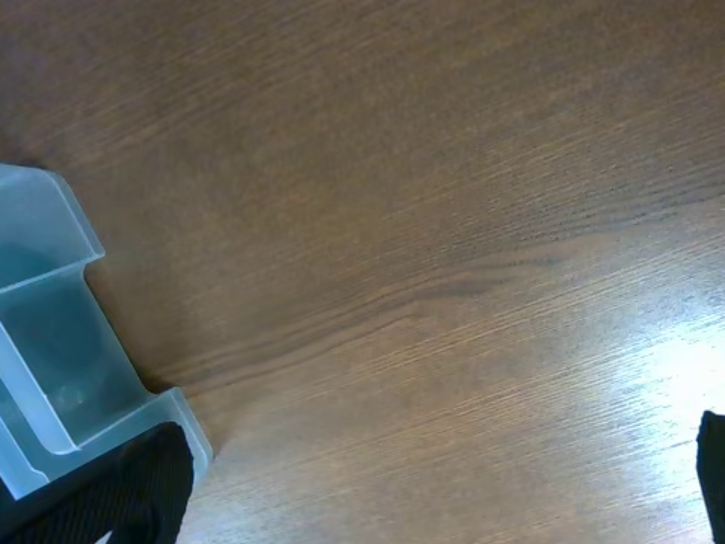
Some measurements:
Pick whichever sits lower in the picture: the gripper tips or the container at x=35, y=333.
In the picture, the gripper tips appear lower than the container at x=35, y=333.

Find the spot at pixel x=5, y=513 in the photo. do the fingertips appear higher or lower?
The fingertips are higher in the photo.

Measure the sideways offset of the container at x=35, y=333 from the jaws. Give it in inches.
Best guess: 8.8 inches to the left.

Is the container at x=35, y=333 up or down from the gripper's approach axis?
It's down in the gripper's frame.

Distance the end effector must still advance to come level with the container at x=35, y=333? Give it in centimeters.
Around 16.4 centimeters forward.

